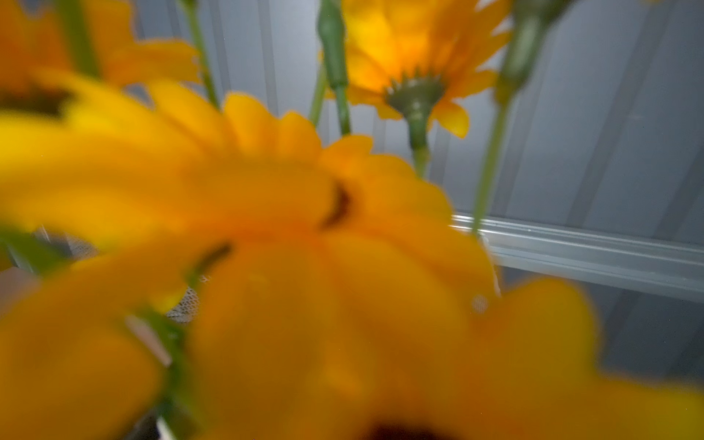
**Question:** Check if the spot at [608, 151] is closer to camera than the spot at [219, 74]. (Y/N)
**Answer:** Y.

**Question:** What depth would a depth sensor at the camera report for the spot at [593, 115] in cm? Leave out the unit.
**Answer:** 18.3

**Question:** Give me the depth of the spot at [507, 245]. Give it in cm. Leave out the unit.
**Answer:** 19.8

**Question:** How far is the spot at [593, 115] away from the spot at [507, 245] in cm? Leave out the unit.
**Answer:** 10.7

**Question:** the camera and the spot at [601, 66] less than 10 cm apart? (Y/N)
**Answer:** N.

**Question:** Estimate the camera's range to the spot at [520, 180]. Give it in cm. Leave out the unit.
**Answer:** 21.2

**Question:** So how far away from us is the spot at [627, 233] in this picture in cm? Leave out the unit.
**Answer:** 19.9

